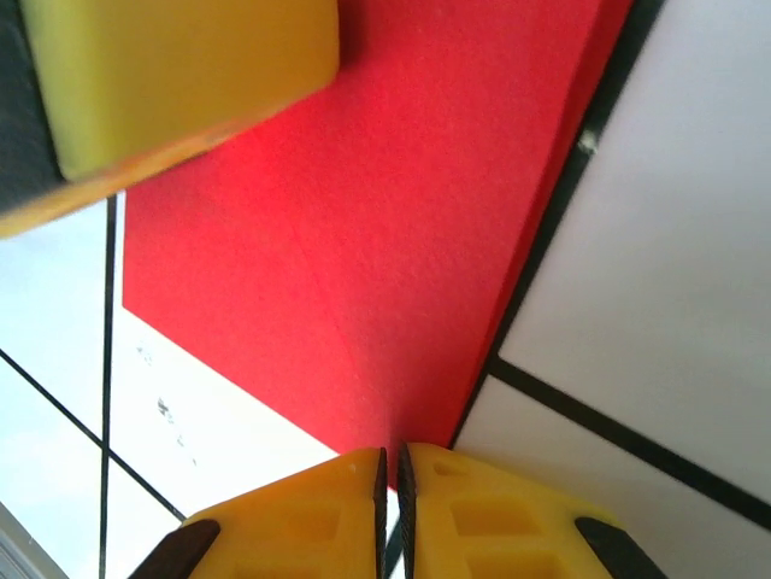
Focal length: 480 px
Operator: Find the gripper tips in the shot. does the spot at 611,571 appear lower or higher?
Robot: Lower
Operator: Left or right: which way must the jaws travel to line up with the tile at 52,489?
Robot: left
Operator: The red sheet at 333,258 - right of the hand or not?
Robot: No
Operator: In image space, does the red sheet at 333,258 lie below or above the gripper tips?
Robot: Above
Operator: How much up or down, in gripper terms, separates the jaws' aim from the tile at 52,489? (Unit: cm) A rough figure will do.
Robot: down 8
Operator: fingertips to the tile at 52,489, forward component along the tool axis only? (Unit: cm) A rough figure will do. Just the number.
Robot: 7
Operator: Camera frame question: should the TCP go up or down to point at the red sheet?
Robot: up
